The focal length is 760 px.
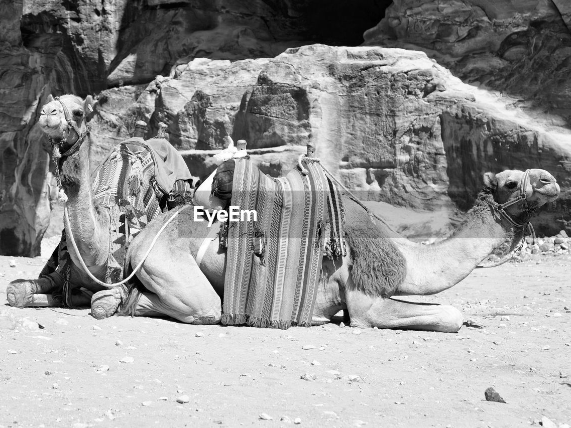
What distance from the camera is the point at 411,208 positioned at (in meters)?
11.7

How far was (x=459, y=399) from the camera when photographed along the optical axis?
11.5ft

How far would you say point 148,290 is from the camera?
206 inches

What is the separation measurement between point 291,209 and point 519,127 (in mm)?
6758

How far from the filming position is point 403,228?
11.4 metres

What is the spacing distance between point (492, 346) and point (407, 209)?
23.3ft

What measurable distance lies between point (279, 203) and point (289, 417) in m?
2.30

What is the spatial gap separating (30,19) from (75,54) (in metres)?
1.07

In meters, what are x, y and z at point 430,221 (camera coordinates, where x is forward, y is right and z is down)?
(11.43, 2.18, 0.11)

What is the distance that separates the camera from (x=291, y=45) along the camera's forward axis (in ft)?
50.4

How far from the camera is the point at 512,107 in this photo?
38.2 ft

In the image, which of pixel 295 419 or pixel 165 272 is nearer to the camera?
pixel 295 419

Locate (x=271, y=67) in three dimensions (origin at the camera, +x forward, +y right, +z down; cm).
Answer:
(1242, -22, -240)

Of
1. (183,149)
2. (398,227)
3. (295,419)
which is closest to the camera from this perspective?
(295,419)

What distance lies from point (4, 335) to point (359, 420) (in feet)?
7.08

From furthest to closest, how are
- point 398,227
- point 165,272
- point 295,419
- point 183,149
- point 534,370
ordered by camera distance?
1. point 183,149
2. point 398,227
3. point 165,272
4. point 534,370
5. point 295,419

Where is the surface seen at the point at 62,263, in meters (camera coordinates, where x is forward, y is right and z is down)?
(5.44, -1.61, 0.36)

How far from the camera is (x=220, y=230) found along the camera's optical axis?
17.1ft

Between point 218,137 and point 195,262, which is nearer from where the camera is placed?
point 195,262

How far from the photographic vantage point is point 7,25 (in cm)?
1323

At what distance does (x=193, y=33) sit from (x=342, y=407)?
12.5m

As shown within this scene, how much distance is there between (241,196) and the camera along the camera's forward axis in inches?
203
